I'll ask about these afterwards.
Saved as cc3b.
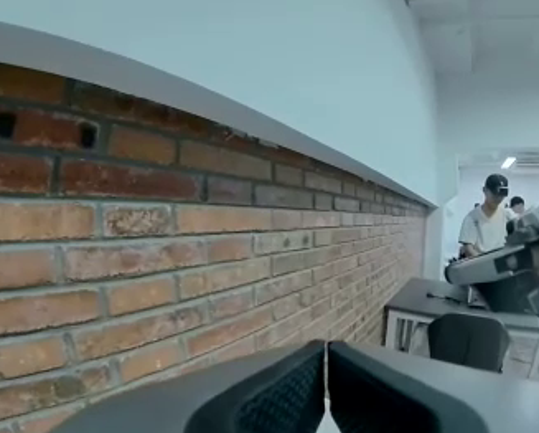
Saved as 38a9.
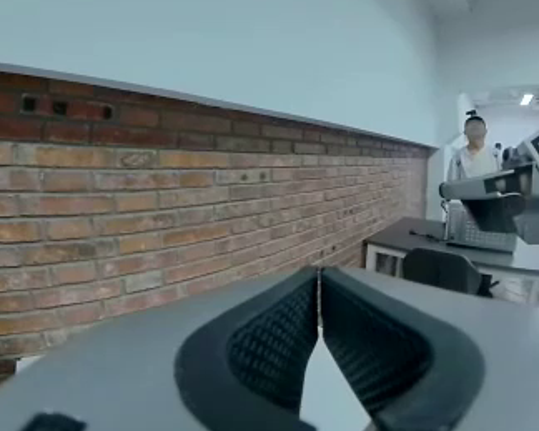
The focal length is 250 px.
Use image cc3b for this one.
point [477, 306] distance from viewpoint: 109.4 centimeters.
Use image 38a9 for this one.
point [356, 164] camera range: 141.6 centimeters.
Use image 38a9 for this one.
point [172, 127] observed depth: 69.7 centimeters.
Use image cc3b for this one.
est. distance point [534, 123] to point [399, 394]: 344.6 centimeters.
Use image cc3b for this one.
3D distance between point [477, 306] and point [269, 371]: 163.7 centimeters.
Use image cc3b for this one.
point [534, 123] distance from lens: 170.8 centimeters.
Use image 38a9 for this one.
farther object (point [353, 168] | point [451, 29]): Point [451, 29].
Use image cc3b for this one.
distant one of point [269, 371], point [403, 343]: Point [403, 343].
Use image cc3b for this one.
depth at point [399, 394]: 6.0 centimeters.
